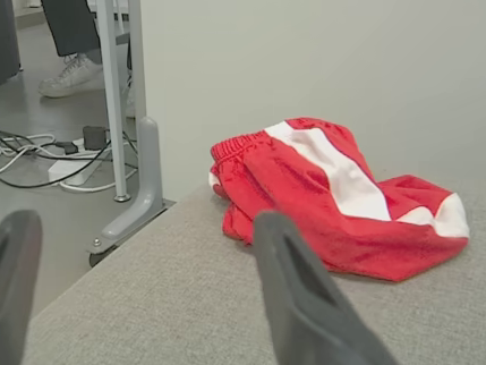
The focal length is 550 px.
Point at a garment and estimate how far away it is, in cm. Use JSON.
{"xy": [383, 227], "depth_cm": 34.2}
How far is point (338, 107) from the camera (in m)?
0.83
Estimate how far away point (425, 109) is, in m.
0.76
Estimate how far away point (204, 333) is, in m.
0.32
